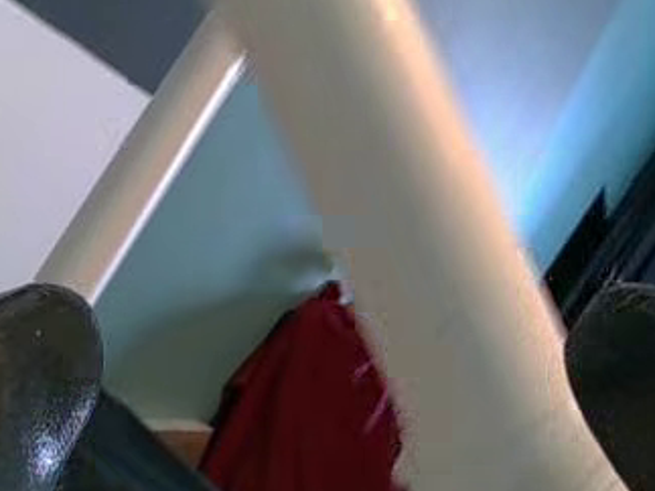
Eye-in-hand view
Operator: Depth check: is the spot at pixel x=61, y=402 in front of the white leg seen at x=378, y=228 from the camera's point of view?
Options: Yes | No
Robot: Yes
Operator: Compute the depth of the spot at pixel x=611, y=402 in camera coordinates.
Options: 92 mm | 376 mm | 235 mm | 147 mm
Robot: 92 mm
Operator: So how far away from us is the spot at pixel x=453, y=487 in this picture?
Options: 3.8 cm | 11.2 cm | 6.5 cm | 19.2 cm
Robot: 11.2 cm
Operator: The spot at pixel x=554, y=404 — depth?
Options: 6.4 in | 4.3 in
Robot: 4.3 in
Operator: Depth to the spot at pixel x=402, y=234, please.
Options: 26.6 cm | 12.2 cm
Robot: 12.2 cm
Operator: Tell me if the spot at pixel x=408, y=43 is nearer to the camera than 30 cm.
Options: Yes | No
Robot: Yes
